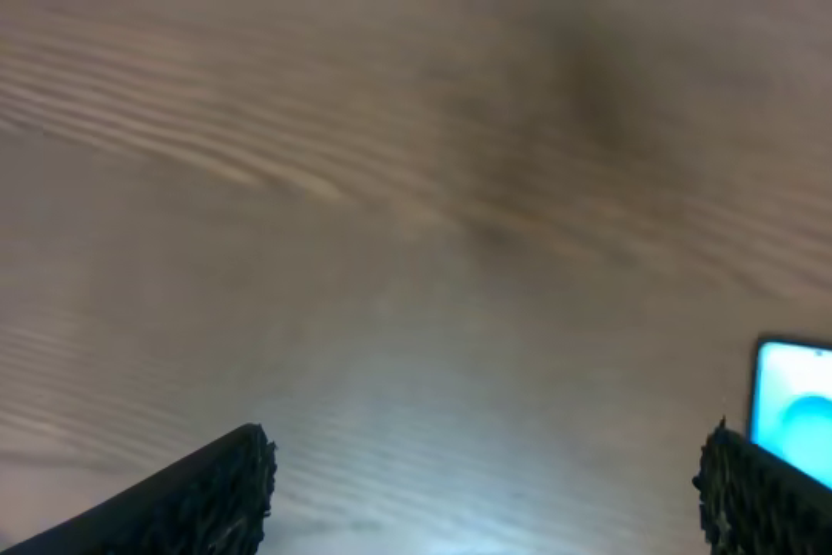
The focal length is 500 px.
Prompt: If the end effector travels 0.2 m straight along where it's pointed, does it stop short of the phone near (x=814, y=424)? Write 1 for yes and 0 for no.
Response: 0

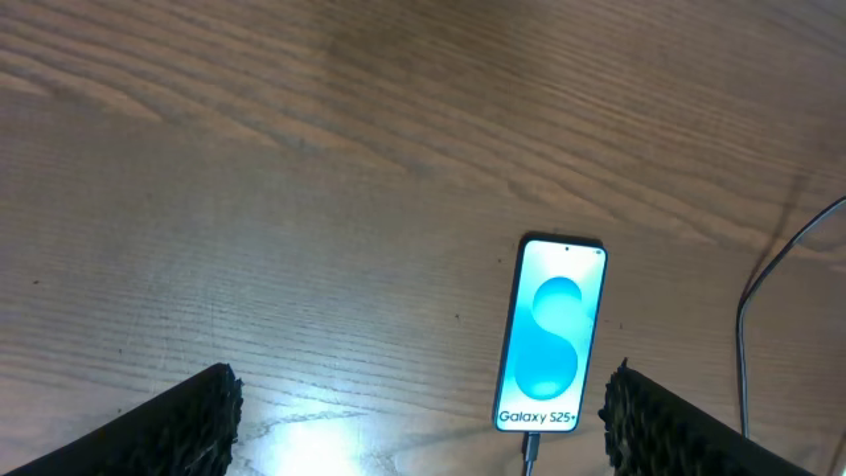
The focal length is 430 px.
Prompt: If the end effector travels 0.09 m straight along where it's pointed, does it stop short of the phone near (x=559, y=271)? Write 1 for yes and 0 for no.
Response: 1

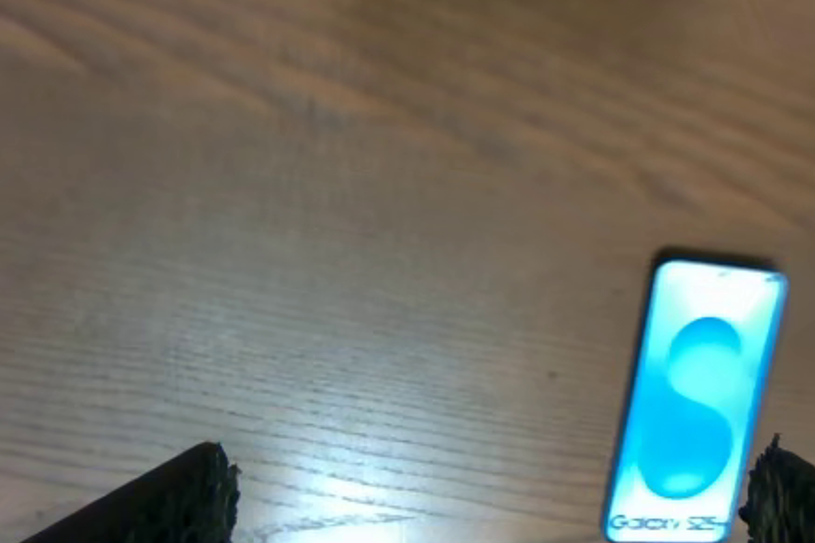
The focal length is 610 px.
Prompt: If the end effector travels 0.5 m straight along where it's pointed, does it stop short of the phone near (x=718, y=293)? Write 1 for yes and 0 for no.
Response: 0

